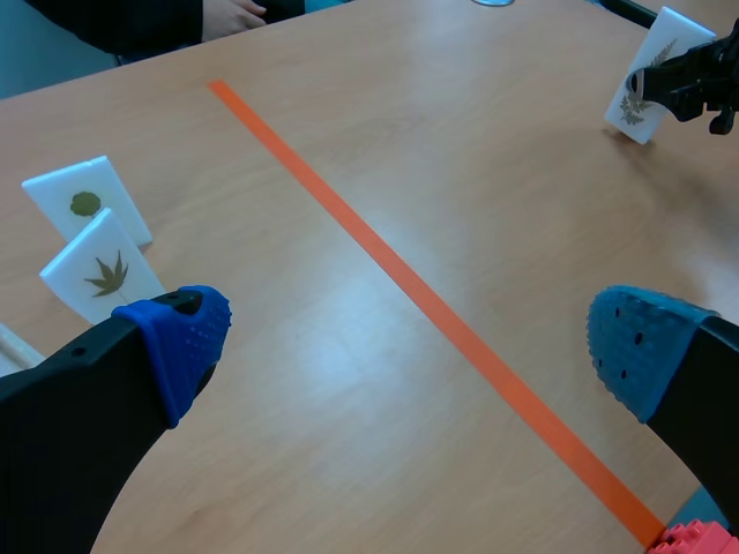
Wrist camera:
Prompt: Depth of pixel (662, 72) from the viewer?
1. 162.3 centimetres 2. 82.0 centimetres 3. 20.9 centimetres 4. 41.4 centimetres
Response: 4

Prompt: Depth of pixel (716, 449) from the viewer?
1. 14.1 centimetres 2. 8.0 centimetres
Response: 2

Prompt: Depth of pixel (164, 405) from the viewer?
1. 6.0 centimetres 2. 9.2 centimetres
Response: 2

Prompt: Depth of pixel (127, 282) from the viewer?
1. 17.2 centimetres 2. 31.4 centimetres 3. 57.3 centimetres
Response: 2

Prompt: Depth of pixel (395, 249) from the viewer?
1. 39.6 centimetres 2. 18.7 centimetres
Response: 1

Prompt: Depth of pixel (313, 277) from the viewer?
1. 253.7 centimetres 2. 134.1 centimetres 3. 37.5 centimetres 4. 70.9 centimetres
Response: 3

